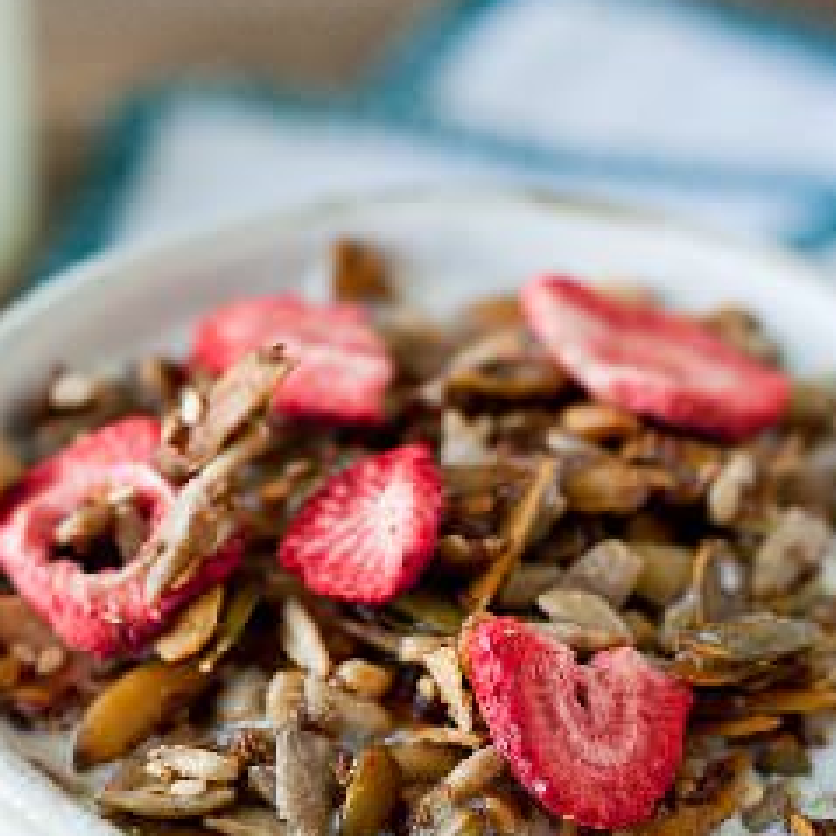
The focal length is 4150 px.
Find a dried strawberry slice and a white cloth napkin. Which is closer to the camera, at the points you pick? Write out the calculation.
Dried strawberry slice: pixel (655, 362), depth: about 42.4 cm
White cloth napkin: pixel (697, 85), depth: about 61.8 cm
Depths: 42.4 < 61.8
Closer: dried strawberry slice
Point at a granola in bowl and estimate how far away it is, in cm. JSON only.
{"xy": [470, 599], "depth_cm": 39.7}
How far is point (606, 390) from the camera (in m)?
0.417
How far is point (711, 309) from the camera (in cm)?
44.8
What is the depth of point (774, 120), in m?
0.610
